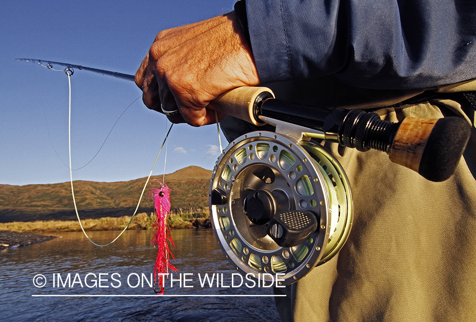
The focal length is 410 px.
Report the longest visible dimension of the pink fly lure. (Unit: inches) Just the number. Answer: 4.1
